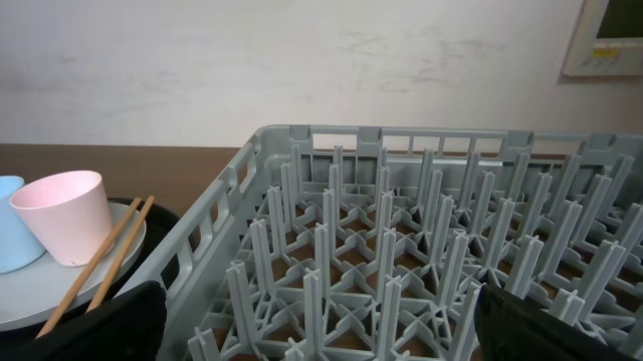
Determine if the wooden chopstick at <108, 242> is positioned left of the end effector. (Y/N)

Y

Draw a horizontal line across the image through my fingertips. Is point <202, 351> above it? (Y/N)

N

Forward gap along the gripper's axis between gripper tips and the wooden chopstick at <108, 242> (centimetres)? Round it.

21 centimeters

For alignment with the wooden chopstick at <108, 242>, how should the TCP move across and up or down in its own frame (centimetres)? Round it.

left: 22 centimeters, then down: 13 centimeters

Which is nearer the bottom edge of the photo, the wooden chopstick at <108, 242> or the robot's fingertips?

the robot's fingertips

